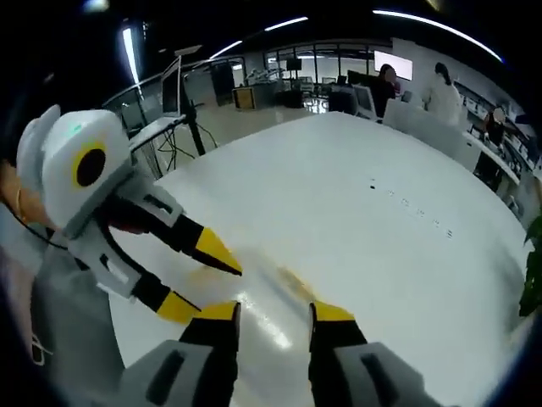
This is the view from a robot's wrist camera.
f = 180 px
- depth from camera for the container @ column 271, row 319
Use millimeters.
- 195 mm
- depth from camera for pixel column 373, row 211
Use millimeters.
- 300 mm
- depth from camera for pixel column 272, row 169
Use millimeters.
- 435 mm
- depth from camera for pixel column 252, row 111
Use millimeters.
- 3949 mm
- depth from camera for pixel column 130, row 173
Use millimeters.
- 107 mm
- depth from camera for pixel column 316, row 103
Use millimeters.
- 3844 mm
